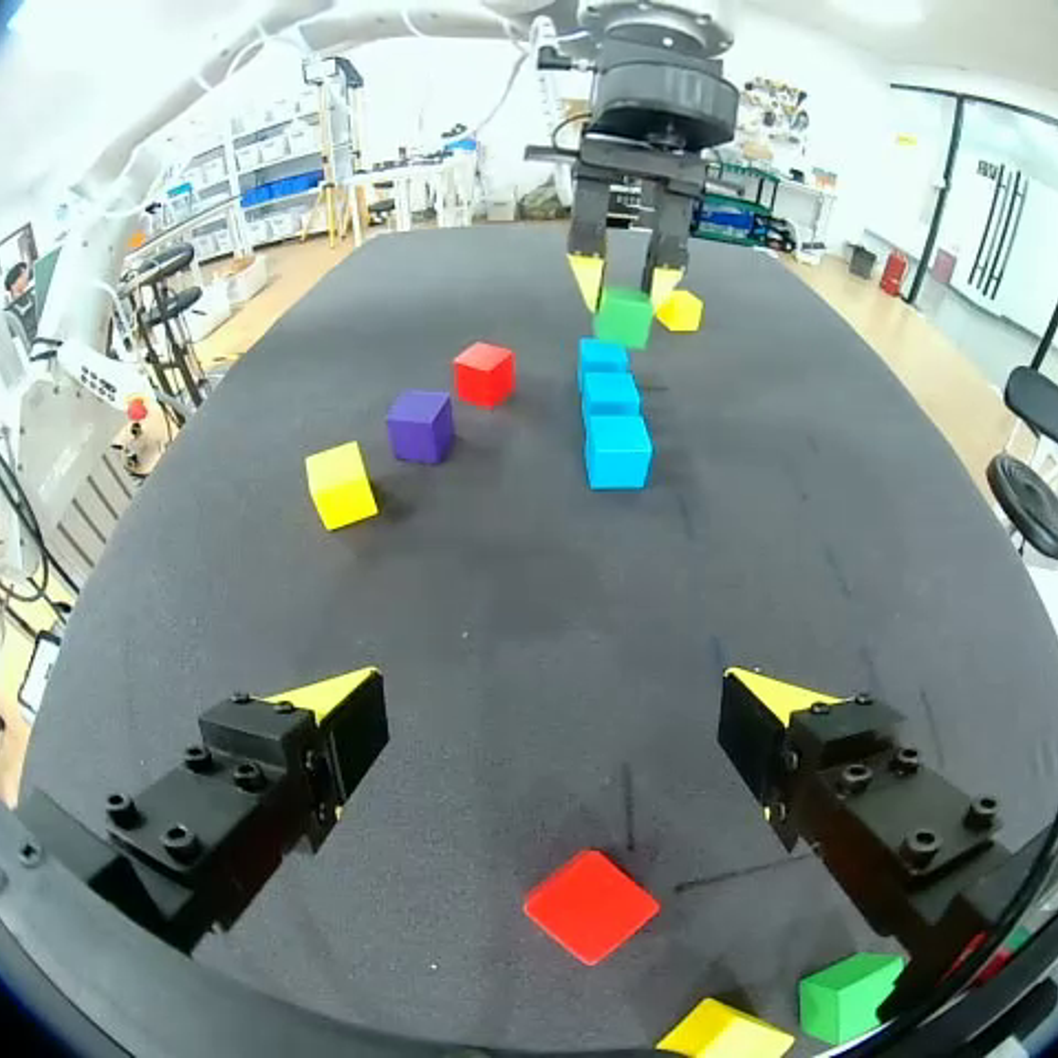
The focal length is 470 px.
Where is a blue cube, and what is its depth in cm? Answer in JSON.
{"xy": [616, 439], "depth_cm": 24.2}
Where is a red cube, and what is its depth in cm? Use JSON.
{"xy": [483, 369], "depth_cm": 28.2}
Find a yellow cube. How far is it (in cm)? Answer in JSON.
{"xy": [338, 474], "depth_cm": 21.2}
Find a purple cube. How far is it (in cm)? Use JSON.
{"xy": [419, 417], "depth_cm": 24.4}
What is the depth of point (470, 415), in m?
0.297
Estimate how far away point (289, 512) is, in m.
0.233
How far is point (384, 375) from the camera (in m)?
0.329
